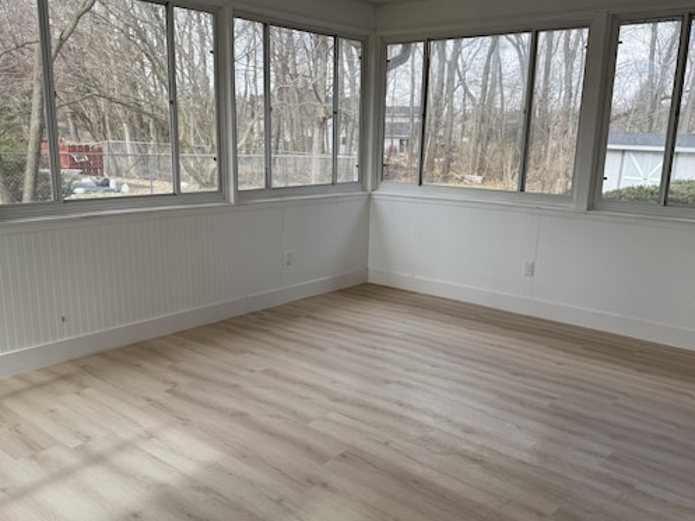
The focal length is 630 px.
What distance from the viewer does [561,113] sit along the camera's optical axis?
505 cm

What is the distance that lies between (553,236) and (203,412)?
126 inches

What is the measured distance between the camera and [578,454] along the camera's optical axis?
301cm

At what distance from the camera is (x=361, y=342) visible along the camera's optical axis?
4.50 m

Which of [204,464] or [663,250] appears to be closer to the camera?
[204,464]

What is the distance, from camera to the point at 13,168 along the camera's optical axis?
12.0 ft

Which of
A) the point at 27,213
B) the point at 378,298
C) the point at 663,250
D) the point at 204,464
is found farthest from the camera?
the point at 378,298

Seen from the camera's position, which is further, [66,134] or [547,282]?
[547,282]

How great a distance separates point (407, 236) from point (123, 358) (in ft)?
9.65

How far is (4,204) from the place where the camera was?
3615mm

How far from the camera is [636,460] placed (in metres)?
2.99

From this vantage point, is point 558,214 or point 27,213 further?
point 558,214

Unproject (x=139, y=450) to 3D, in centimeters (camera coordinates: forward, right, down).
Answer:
(287, -97, 89)

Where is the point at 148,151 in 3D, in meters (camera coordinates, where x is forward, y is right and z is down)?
(4.34, -1.39, -0.76)

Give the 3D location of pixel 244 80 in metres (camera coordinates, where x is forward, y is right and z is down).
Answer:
(4.87, -0.81, -1.40)

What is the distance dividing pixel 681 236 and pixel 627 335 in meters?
0.83

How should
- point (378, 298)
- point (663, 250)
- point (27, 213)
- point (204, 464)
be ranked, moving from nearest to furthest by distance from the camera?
1. point (204, 464)
2. point (27, 213)
3. point (663, 250)
4. point (378, 298)

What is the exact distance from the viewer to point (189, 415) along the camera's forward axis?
3.25 meters

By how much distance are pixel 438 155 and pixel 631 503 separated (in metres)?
3.75

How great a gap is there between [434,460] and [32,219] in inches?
105

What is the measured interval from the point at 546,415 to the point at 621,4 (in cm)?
306

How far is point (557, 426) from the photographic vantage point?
129 inches

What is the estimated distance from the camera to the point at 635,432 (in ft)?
10.7
